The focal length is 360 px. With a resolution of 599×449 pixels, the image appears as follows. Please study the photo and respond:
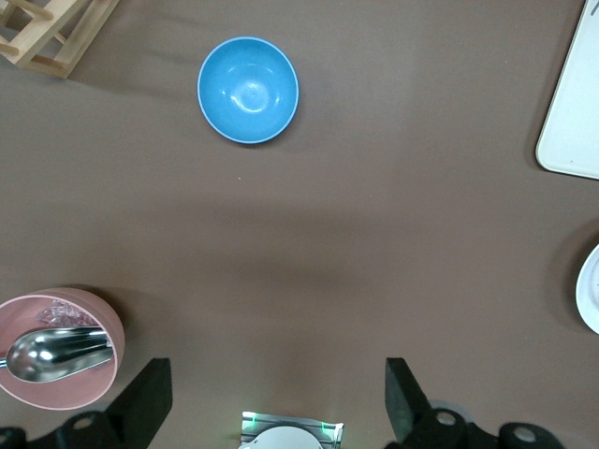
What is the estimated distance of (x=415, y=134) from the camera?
0.545 metres

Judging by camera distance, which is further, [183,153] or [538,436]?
[183,153]

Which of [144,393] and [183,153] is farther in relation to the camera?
[183,153]

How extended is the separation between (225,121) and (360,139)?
0.659 feet

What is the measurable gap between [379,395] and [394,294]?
0.206m

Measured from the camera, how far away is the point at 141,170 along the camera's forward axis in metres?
0.555

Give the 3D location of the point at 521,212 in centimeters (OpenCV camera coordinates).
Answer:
(35.3, -2.5, 57.9)

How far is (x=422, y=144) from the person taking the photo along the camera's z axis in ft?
1.801

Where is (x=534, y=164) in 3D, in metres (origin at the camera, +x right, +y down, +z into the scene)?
(0.361, -0.100, 0.558)

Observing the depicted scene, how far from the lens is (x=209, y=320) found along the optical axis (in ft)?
2.048

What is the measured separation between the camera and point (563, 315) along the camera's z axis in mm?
629

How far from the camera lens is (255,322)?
24.65 inches

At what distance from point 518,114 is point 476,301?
308 millimetres

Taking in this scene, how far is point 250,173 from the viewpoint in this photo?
21.97 inches

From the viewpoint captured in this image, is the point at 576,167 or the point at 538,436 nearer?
the point at 538,436

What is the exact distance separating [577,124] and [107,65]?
2.289 feet

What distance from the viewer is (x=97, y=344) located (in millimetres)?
591

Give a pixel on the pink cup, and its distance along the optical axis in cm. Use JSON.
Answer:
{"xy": [70, 394], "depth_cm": 57.2}
